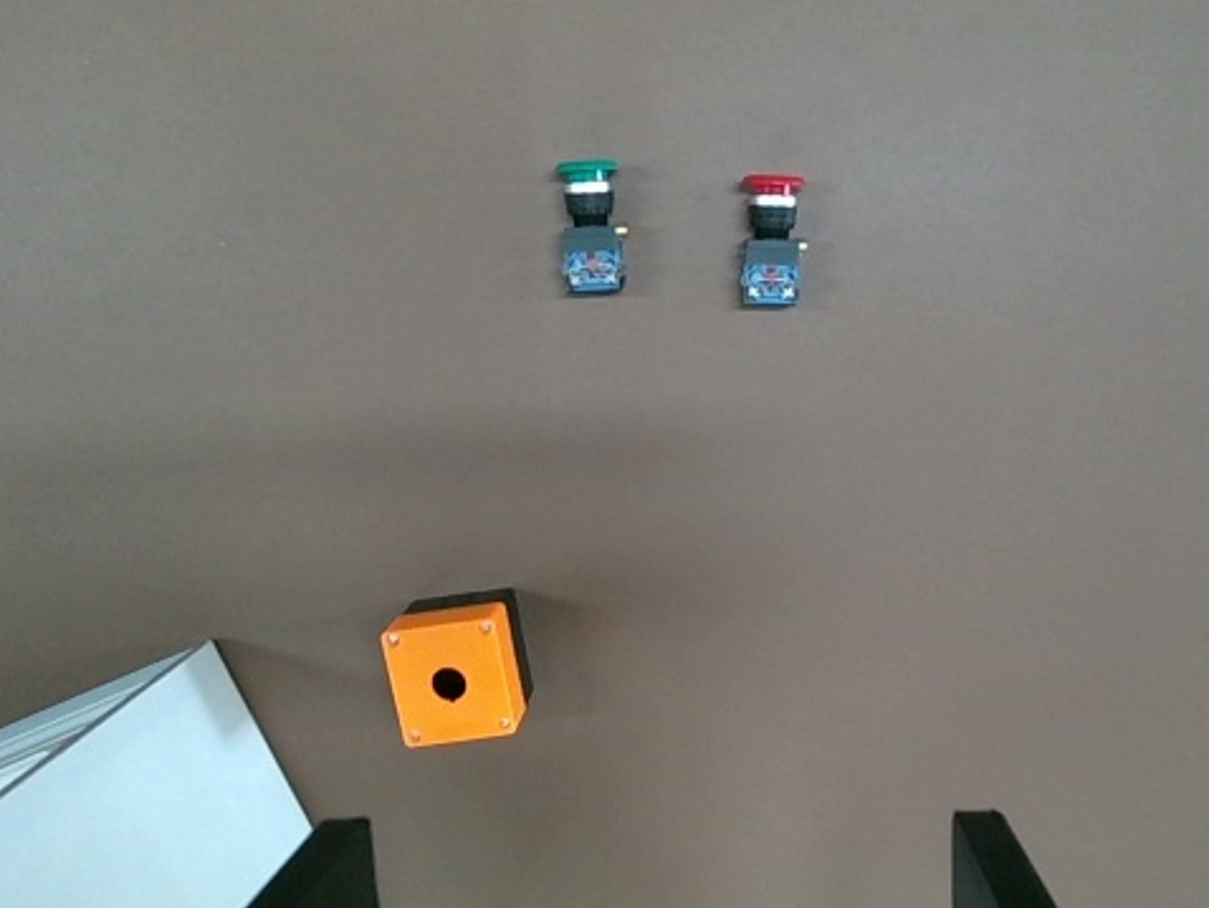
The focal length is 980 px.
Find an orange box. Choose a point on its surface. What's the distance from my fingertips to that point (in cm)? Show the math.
Where the fingertips would meet: at (664, 830), depth ≈ 16.4 cm
Orange box: at (456, 653), depth ≈ 61.0 cm
Ahead = object depth - fingertip depth = 61.0 - 16.4 = 44.6 cm
Right of the fingertips ≈ -15.9 cm
Down from the fingertips ≈ 5.2 cm
Distance = √(ahead² + right² + down²) = √(44.6² + (-15.9)² + 5.2²) = 47.6 cm
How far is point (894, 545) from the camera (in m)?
0.66
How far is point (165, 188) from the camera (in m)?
0.61
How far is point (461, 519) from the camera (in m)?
0.65
